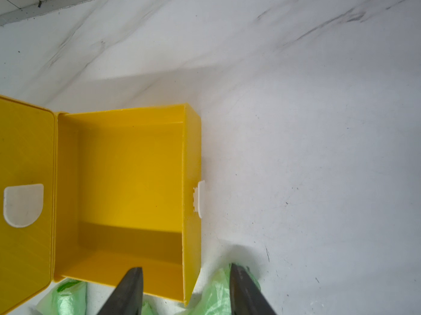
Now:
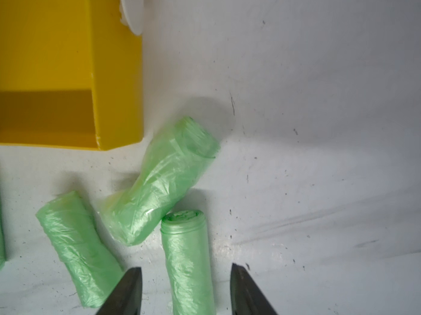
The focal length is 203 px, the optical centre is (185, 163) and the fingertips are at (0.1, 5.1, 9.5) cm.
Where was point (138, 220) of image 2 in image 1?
out of view
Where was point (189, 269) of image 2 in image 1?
out of view
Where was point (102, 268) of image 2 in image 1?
out of view
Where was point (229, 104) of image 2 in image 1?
[265, 253]
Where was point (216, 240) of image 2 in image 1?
out of view
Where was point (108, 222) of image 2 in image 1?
out of view
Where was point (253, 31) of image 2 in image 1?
[279, 207]
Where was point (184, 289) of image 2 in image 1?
out of view
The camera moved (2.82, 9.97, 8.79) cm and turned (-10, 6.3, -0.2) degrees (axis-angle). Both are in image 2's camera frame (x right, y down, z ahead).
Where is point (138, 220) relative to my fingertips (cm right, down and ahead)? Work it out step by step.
In image 1: out of view, so can't triangulate
Depth by eye ≈ 16.3 cm
Right of the camera ≈ -3.8 cm
Down from the camera ≈ 4.3 cm
From the fingertips = (right, down, depth) - fingertips = (-3.8, 4.3, 16.3) - (0.1, 5.1, 9.5) = (-3.9, -0.8, 6.8) cm
Would closing now pinch that exact spot? no
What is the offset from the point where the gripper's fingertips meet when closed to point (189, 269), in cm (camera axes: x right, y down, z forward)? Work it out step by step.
In image 1: out of view, so can't triangulate
Depth by eye ≈ 16.1 cm
Right of the camera ≈ 0.3 cm
Down from the camera ≈ 7.9 cm
From the fingertips = (right, down, depth) - fingertips = (0.3, 7.9, 16.1) - (0.1, 5.1, 9.5) = (0.2, 2.8, 6.6) cm
Would closing now pinch that exact spot? no
